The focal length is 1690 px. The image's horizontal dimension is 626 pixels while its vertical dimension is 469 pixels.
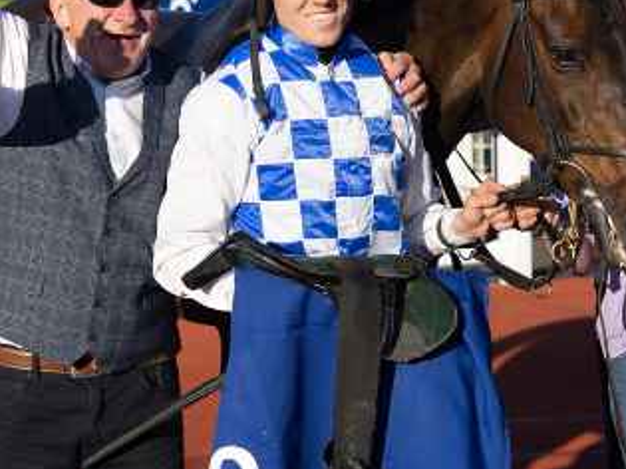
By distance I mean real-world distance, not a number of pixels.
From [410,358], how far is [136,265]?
725 mm

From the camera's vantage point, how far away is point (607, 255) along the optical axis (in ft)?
11.8

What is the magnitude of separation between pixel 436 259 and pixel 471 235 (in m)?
0.19

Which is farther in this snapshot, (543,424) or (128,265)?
(543,424)

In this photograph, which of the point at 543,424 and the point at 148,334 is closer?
the point at 148,334

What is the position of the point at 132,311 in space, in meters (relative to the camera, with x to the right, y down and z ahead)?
(-0.40, 0.17, 3.78)

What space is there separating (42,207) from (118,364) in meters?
0.38

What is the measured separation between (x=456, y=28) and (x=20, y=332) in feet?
4.42

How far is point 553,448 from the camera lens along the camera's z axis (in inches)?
293

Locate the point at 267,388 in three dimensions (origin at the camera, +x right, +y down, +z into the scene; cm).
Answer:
(-9, 30, 334)

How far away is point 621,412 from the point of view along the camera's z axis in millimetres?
3893

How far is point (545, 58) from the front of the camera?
395cm

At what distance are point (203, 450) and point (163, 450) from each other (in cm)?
384

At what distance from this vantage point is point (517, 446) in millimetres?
7528

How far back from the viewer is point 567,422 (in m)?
7.90

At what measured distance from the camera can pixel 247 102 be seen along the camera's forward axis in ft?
11.1

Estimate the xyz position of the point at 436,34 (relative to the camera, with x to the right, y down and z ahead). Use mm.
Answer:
(315, -512, 4300)

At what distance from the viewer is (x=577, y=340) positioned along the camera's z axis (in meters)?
9.75

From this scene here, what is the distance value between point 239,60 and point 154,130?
441 mm

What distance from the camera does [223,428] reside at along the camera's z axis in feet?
11.0
